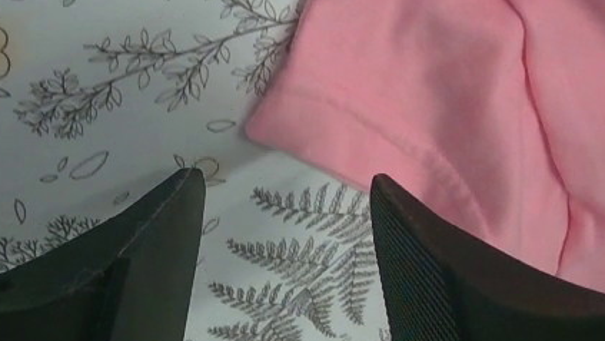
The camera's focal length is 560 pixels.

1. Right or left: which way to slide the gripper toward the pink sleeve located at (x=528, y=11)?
Right.
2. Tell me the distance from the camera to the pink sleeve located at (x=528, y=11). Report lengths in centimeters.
Roughly 16.0 centimetres.
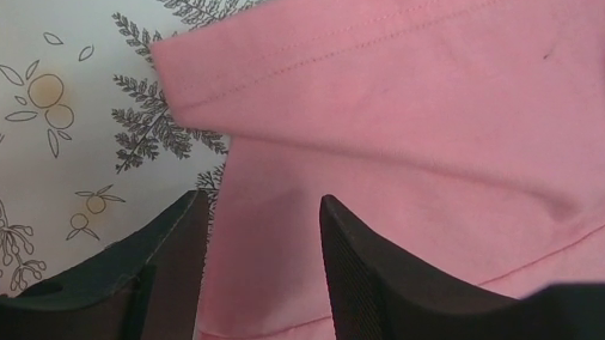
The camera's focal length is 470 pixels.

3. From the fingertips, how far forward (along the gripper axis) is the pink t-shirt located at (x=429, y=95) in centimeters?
Roughly 3.8 centimetres.
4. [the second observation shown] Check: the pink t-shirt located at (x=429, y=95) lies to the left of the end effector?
Nope.
